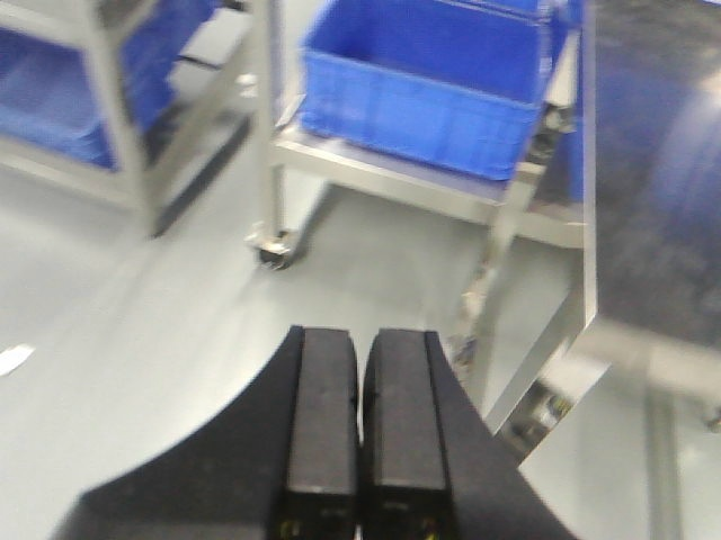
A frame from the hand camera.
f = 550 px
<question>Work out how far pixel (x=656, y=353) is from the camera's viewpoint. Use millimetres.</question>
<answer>373 millimetres</answer>
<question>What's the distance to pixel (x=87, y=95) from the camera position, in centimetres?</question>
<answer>136.8 centimetres</answer>
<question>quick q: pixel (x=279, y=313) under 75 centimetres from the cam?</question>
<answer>no</answer>
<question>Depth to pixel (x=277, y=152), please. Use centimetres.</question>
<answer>106.0 centimetres</answer>
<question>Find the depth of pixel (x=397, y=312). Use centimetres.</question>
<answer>124.3 centimetres</answer>
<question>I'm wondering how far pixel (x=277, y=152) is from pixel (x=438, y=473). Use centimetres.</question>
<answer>101.3 centimetres</answer>
